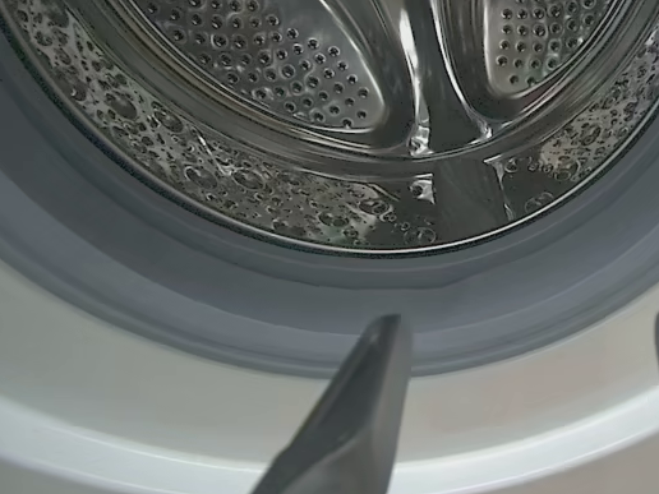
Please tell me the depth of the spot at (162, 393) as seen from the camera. 29.0 cm
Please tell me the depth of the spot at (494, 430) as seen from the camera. 29.9 cm
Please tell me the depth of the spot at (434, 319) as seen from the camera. 26.5 cm
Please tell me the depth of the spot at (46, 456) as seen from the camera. 29.7 cm
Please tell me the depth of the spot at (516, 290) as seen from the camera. 25.3 cm
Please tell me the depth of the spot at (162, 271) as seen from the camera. 25.5 cm
